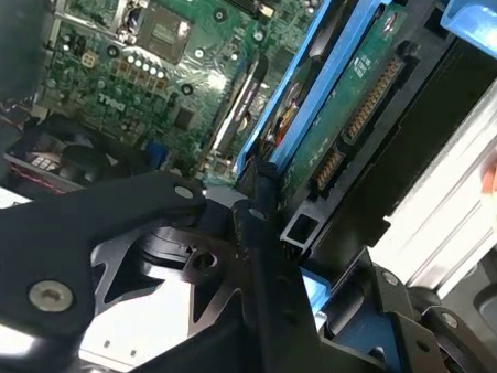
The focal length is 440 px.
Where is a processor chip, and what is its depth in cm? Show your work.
Pixel: (165, 32)
Endpoints: (142, 24), (186, 43)
Apparent size = √((186 − 142)² + (43 − 24)²) = 48 px
Physical size ≈ 4.2 cm
Distance = focal length × physical size / apparent size = 440 × 4.2 / 48 = 38.5 cm
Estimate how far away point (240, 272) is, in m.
0.097
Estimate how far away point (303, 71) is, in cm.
17.5
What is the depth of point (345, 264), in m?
0.131
